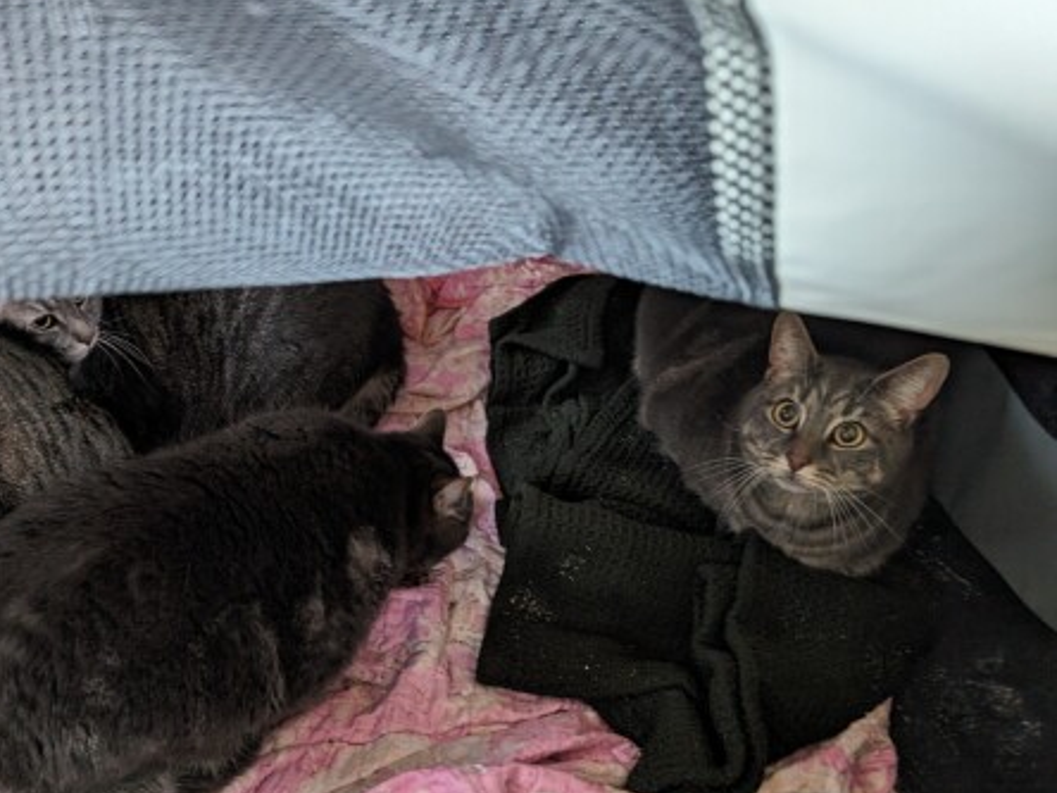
The camera is separated from the dark gray cat @ (165, 615) by 1.17m.
